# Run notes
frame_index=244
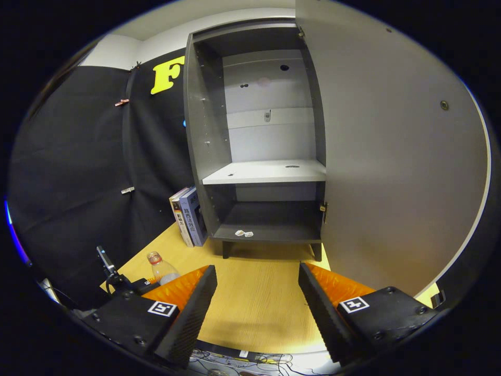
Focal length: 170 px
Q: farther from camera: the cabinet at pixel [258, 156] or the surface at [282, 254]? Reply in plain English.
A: That would be the cabinet at pixel [258, 156].
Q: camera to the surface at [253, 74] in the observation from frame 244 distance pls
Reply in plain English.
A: Estimated at 526 mm.
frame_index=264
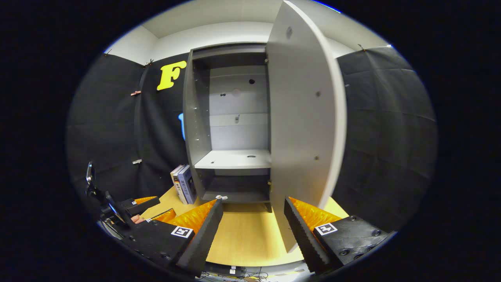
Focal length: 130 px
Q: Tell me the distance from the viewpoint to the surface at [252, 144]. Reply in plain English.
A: Approximately 710 mm.
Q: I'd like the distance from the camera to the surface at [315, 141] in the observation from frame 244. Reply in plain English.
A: It's about 560 mm away.
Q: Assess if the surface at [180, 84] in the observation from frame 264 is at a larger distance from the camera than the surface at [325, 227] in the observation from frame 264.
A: yes
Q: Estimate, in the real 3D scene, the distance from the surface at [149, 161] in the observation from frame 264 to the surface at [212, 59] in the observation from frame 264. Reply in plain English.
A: I get 931 mm.
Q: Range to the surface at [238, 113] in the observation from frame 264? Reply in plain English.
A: That's 688 mm.
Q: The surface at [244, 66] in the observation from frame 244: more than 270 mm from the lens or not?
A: yes
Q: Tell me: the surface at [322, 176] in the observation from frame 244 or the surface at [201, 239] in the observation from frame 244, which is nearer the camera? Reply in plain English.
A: Looks like the surface at [322, 176] in the observation from frame 244.
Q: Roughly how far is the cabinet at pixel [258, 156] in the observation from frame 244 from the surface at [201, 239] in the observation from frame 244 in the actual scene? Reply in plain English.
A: Somewhere around 425 mm.
